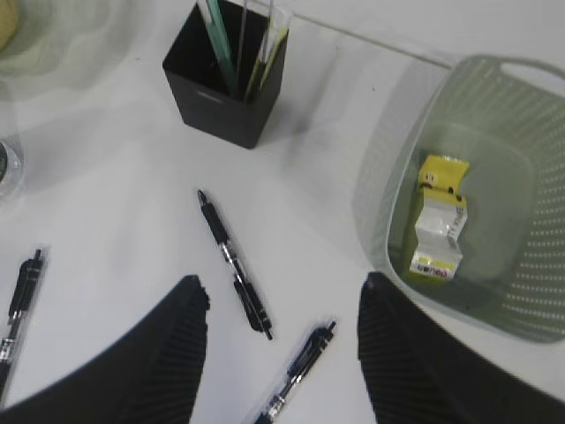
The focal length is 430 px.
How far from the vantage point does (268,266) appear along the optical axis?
384 mm

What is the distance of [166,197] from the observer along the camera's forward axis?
1.298 feet

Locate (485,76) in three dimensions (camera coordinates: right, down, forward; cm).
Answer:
(17.0, -10.0, 36.9)

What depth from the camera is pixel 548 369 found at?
1.232 feet

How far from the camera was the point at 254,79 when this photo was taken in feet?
1.199

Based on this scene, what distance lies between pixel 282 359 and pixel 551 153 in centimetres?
30.4

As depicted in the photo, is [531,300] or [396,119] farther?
[396,119]

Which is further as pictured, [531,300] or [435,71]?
[435,71]

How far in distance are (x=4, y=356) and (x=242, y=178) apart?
0.790 ft

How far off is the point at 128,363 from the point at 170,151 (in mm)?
349

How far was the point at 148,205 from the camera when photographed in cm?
39.3

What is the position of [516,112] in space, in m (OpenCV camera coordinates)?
(0.208, -0.074, 0.391)

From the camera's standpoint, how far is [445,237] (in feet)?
1.218

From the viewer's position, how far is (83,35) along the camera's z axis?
1.427ft

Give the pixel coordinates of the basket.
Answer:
[499,212]

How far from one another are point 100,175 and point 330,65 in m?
0.247

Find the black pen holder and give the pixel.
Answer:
[221, 85]

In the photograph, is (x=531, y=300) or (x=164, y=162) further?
(x=164, y=162)

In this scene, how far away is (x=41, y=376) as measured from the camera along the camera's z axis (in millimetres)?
352
